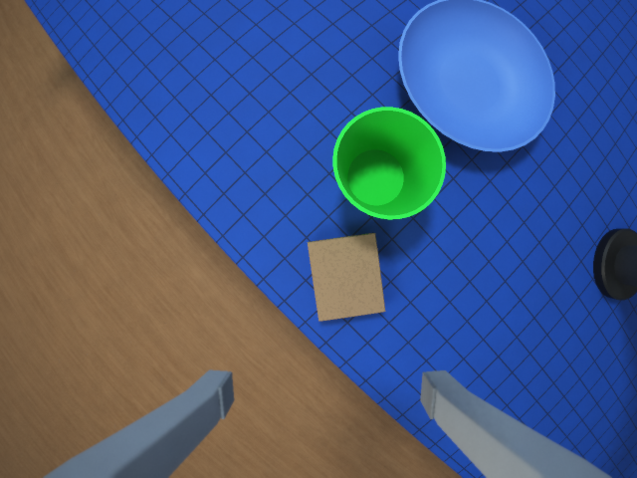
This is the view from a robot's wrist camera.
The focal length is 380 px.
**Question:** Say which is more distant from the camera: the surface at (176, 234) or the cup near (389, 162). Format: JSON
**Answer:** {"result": "surface at (176, 234)"}

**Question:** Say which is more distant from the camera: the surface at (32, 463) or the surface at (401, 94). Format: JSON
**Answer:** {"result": "surface at (32, 463)"}

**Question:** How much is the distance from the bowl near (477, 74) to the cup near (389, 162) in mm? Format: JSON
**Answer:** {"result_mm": 150}

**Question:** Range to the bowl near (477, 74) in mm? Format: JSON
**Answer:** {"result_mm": 368}

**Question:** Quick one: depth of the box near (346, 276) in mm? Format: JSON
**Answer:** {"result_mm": 357}

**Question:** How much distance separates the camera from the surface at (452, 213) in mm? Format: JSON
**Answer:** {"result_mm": 377}

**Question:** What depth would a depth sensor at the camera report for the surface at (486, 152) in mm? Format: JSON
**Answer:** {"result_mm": 374}

